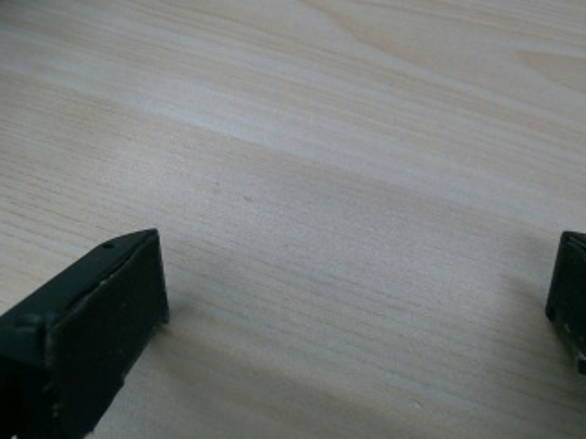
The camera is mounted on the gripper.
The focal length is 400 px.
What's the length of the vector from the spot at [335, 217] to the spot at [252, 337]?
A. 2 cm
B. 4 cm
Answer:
B
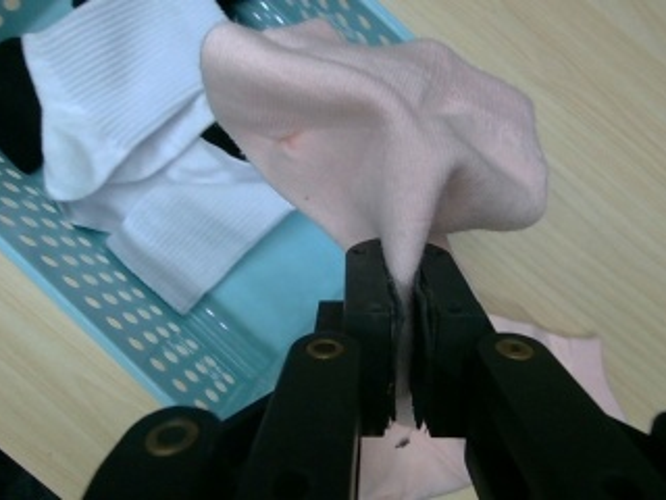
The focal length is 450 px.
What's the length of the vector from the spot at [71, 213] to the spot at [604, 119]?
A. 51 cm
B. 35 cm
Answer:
B
